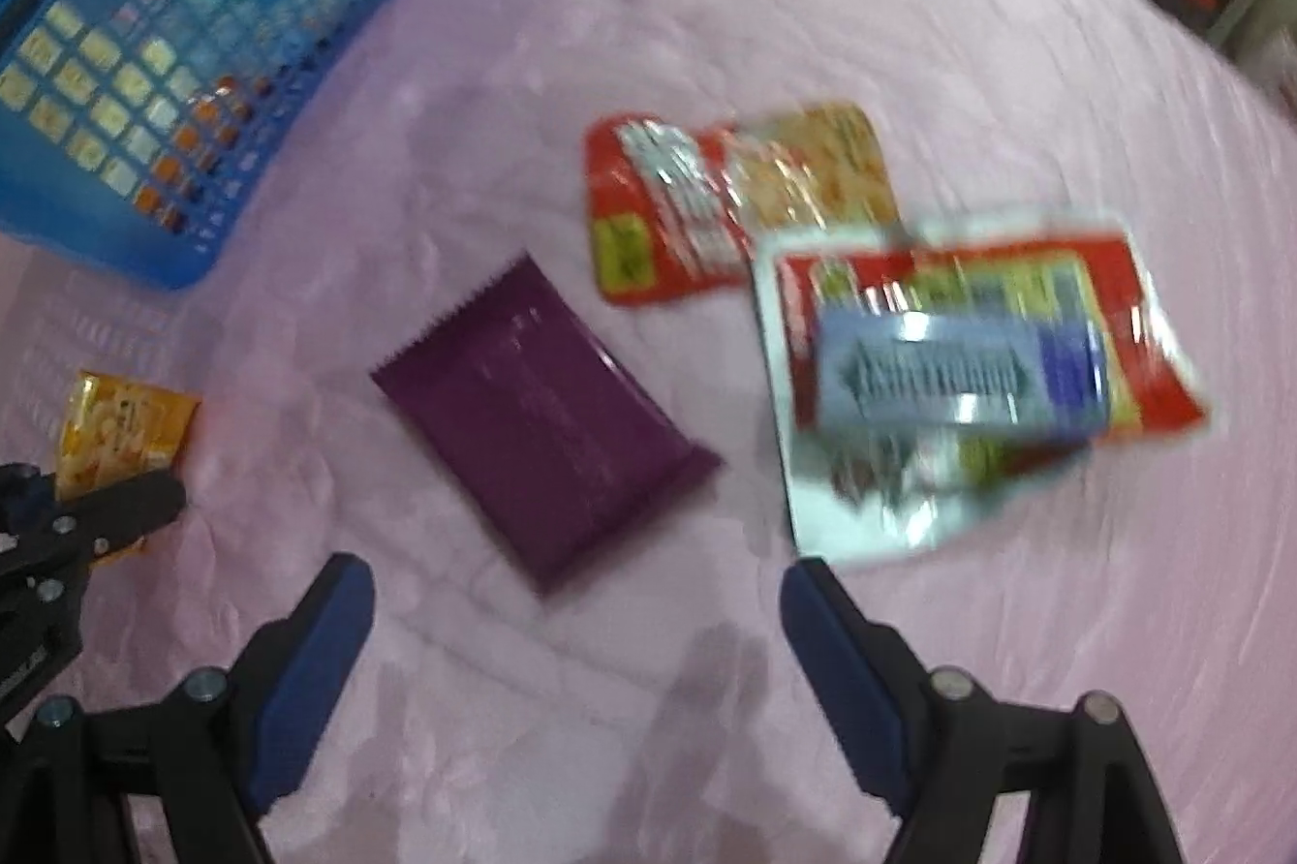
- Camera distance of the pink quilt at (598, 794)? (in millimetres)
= 122
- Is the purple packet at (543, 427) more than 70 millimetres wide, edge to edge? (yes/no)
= no
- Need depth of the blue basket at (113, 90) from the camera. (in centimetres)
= 10.6
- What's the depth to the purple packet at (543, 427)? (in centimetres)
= 14.2
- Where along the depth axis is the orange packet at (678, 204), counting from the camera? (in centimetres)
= 15.5
